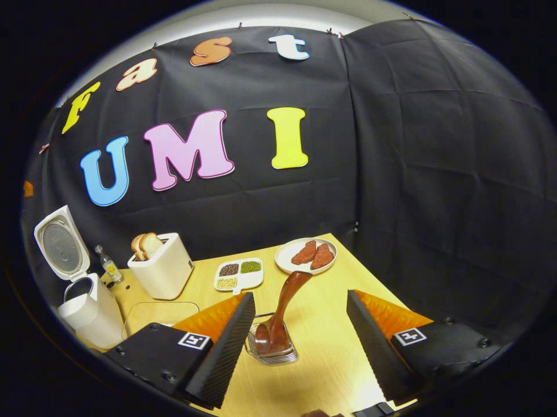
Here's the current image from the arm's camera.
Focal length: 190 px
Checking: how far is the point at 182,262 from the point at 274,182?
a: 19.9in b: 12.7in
a: 19.9in
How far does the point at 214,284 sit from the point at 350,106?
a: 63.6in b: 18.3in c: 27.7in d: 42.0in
d: 42.0in
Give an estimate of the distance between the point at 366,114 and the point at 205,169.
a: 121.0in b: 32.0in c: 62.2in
b: 32.0in
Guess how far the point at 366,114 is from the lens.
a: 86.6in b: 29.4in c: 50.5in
b: 29.4in
